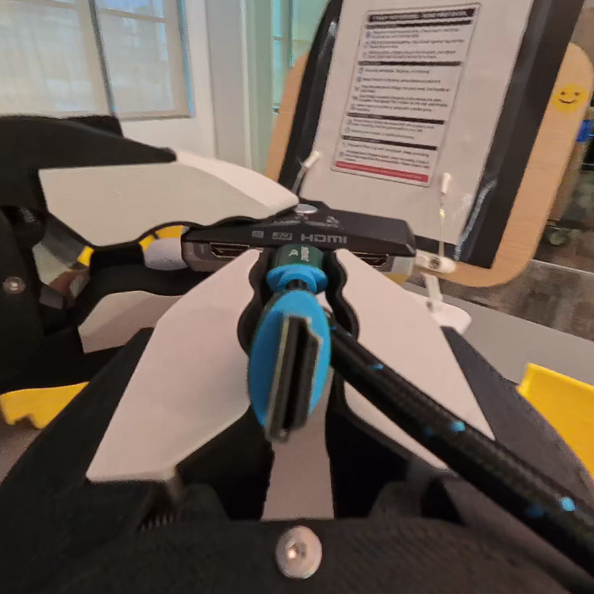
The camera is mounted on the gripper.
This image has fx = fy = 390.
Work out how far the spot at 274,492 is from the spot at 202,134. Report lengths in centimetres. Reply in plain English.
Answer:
A straight line from the spot at 274,492 to the spot at 202,134 would be 369.0 centimetres long.
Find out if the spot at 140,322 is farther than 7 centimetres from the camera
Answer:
yes
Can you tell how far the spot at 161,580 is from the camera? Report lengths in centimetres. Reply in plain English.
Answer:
Seen from the camera, the spot at 161,580 lies at a depth of 5.0 centimetres.
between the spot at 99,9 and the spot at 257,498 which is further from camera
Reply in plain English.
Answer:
From the camera's viewpoint, the farther of the spot at 99,9 and the spot at 257,498 is the spot at 99,9.
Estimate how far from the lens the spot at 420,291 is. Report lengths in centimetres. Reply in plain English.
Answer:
The depth at the spot at 420,291 is 63.1 centimetres.
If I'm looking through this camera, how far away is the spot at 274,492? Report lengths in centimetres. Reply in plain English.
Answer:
The spot at 274,492 has a depth from the camera of 32.8 centimetres.
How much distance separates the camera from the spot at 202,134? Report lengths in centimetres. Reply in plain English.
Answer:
The spot at 202,134 lies at roughly 352.1 centimetres from the camera.
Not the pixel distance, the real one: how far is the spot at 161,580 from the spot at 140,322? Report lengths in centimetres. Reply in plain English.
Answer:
In the real scene, the spot at 161,580 and the spot at 140,322 are separated by 11.5 centimetres, point to point.
